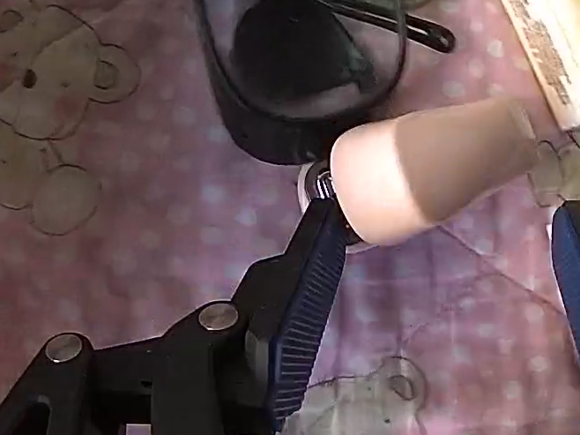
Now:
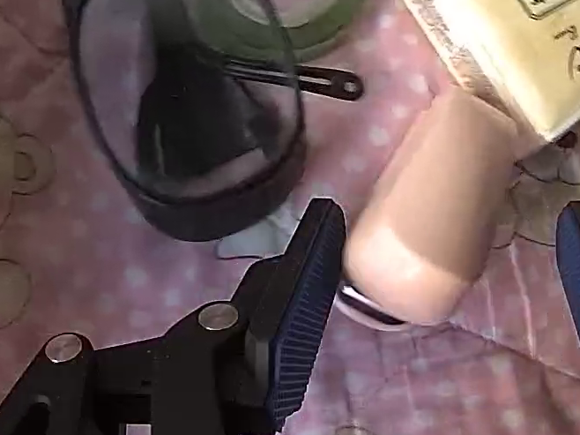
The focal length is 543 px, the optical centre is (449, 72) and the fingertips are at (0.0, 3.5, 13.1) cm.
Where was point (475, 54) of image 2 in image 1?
[550, 29]
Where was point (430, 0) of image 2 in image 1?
out of view
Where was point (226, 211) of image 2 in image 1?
[318, 138]
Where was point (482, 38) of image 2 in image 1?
[559, 16]
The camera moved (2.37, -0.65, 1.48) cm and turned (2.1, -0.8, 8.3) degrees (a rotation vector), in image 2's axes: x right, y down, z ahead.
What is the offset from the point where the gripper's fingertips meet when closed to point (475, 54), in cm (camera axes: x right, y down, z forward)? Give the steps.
Match in image 1: (550, 29)
Lens distortion: small
With the camera's turn undone = (550, 29) rotated by (-2.1, 0.8, -8.3) degrees = (552, 34)
Parallax in x = 552 − 475 = 77 px
Pixels from centre = 552 − 449 = 103 px
Depth = (focal length × move right − pixels from centre × move ahead) ÷ parallax = (543 × 2.37 − 103 × 1.48) ÷ 77 = (1286.91 − 152.44) ÷ 77 = 1134.47 ÷ 77 = 14.7 cm
Right of the camera = (x − centre x) × depth ÷ focal length = (475 − 449) × 14.7 ÷ 543 = 0.7 cm
Down from the camera = (y − centre y) × depth ÷ focal length = (54 − 72) × 14.7 ÷ 543 = -0.5 cm
Offset = (right, down, depth) − fingertips = (0.7, -0.5, 14.7) − (0.0, 3.5, 13.1) = (0.7, -4.0, 1.6) cm
Would the fingertips close on that exact spot? no
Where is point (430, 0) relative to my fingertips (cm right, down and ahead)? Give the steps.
Match in image 1: out of view, so can't triangulate
Depth by eye ≈ 14.8 cm
Right of the camera = (x − centre x) × depth ÷ focal length = (430 − 449) × 14.8 ÷ 543 = -0.5 cm
Down from the camera = (y − centre y) × depth ÷ focal length = (0 − 72) × 14.8 ÷ 543 = -2.0 cm
Offset = (right, down, depth) − fingertips = (-0.5, -2.0, 14.8) − (0.0, 3.5, 13.1) = (-0.5, -5.5, 1.7) cm
Would the fingertips close on that exact spot? no
